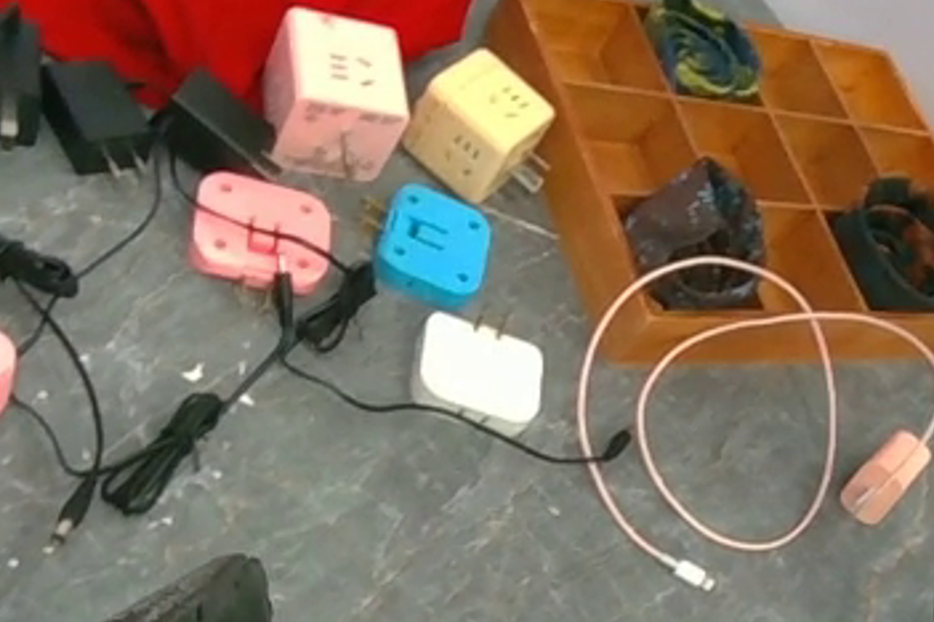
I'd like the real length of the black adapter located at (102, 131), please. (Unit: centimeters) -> approx. 5.6 centimeters
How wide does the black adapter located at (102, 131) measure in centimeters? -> approx. 3.9 centimeters
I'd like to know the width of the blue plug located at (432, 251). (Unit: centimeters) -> approx. 5.7 centimeters
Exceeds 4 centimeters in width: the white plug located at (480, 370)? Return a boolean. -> true
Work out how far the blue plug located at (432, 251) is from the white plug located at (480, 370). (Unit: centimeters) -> approx. 7.5 centimeters
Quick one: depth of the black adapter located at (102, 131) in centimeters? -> approx. 53.2 centimeters
